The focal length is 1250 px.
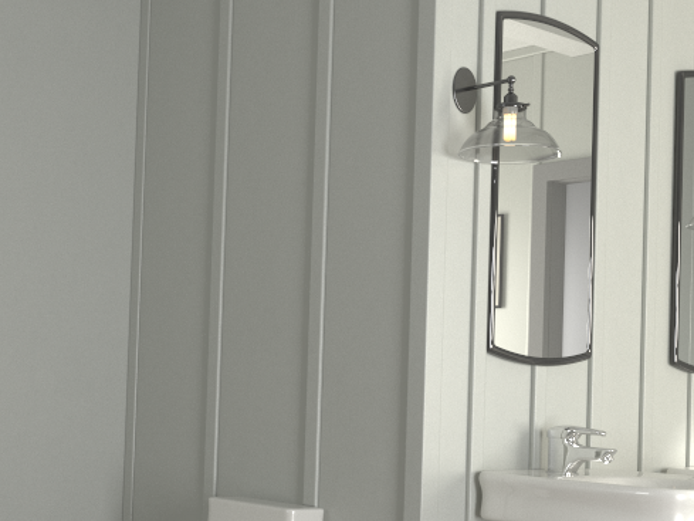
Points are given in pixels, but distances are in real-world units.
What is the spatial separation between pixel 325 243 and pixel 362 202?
154mm

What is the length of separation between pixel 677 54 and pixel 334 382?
1.45 metres

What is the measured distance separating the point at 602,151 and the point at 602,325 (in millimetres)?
462

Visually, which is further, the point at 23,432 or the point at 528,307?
the point at 23,432

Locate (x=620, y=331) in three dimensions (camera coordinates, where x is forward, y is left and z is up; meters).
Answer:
(3.55, -0.73, -0.20)

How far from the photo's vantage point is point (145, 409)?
146 inches

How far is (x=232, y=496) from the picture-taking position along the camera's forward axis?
11.2 ft

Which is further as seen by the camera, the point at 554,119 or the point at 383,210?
the point at 554,119

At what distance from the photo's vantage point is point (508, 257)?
319 centimetres

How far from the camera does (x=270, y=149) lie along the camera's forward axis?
3424mm

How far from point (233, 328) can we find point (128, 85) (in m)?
0.89

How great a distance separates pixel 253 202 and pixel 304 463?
0.74m

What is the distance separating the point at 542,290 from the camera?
3279 millimetres

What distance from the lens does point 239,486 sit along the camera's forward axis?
339 centimetres

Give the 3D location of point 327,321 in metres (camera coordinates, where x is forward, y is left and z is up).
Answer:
(3.21, 0.05, -0.16)

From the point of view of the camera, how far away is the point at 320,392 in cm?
320

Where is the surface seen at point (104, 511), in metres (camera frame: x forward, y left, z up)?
(3.69, 0.72, -0.76)

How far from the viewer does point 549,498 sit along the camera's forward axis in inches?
114

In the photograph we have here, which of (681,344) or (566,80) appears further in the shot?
(681,344)

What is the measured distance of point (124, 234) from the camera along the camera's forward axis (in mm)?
3802

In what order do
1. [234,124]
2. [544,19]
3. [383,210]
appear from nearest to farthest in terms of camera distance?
1. [383,210]
2. [544,19]
3. [234,124]

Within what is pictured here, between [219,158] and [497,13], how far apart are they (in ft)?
2.82

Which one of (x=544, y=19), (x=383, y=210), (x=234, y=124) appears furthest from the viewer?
(x=234, y=124)
